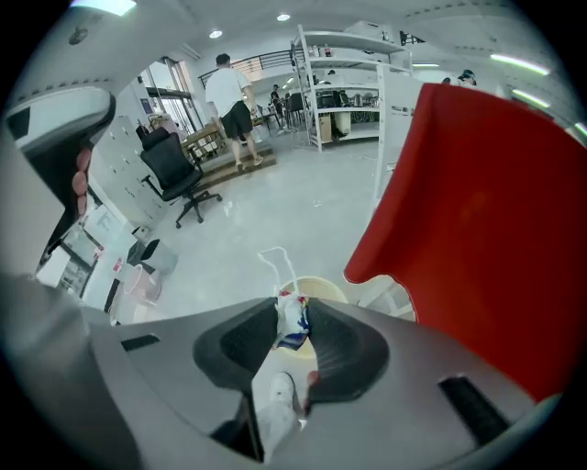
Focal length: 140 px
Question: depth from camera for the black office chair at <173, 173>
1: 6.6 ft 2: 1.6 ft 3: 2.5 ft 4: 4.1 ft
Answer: 4

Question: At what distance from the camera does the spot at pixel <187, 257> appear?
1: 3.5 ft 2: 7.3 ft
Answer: 1

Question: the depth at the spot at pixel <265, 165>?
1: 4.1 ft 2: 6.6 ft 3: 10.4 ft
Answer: 2

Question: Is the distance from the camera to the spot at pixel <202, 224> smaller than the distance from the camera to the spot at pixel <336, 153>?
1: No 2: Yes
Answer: 2

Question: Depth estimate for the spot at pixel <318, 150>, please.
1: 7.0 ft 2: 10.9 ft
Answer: 1

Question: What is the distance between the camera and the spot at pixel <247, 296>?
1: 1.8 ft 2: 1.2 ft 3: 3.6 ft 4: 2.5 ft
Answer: 4

